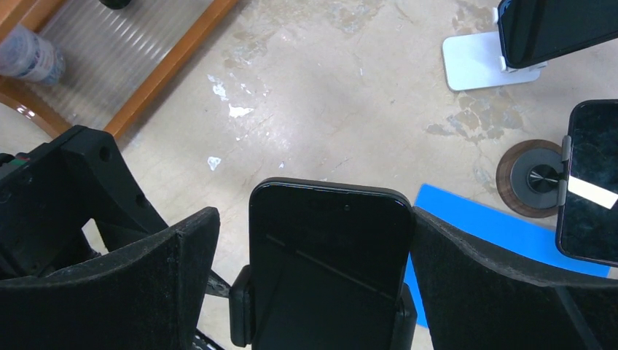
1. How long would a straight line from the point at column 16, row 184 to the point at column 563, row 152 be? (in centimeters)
40.2
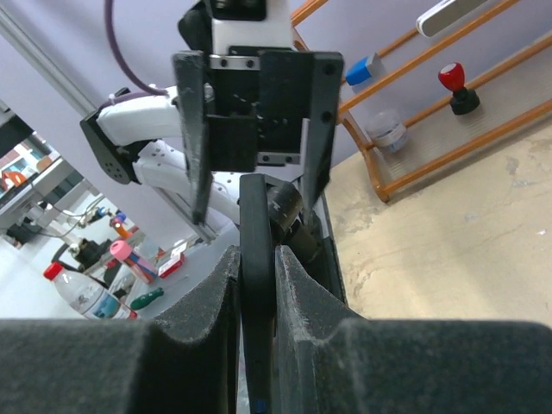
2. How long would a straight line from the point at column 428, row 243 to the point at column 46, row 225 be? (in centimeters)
110.8
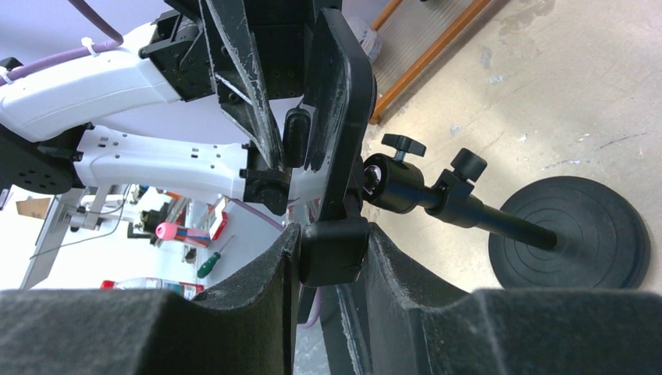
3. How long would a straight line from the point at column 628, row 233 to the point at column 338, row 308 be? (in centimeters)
32.3
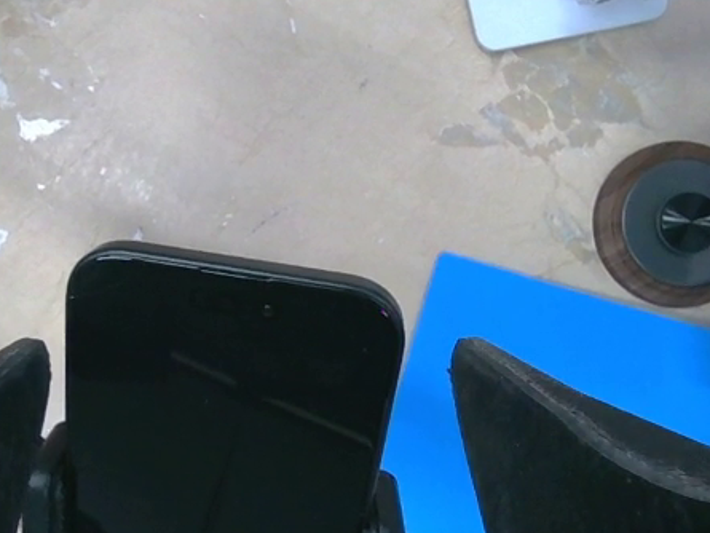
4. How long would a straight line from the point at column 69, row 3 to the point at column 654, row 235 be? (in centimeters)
35.9
